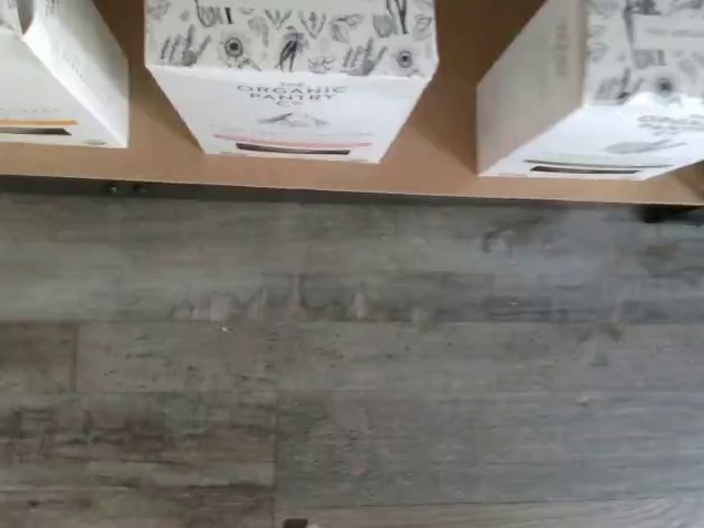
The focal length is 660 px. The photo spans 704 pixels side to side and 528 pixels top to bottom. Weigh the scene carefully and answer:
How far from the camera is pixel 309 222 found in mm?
526

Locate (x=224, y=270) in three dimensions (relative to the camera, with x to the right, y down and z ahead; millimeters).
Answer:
(-107, -5, 517)

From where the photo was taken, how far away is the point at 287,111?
0.326 m

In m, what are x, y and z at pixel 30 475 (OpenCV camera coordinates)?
(-0.245, 0.148, 0.494)

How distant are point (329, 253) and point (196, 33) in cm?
27.0

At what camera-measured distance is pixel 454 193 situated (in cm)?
46.8

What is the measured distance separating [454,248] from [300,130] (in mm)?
213

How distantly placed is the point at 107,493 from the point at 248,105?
0.332 meters

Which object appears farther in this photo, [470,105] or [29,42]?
[470,105]

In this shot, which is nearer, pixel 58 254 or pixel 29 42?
pixel 29 42

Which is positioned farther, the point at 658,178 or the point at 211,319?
the point at 211,319

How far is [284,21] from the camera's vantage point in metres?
0.275

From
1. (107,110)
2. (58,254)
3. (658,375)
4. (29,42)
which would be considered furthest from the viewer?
(658,375)

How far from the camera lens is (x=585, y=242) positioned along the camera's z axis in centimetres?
54.9

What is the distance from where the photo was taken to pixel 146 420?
1.654ft

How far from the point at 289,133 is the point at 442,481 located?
304 mm

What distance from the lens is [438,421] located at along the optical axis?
52.6 centimetres

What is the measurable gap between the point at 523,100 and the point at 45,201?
14.11 inches

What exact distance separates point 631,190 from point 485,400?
0.194 metres

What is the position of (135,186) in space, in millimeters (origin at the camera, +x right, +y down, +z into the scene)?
(-158, -62, 465)

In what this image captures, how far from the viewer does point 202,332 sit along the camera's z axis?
0.512 meters

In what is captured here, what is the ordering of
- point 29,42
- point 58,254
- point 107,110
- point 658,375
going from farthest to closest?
point 658,375 > point 58,254 > point 107,110 > point 29,42

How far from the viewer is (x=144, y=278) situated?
0.510 meters
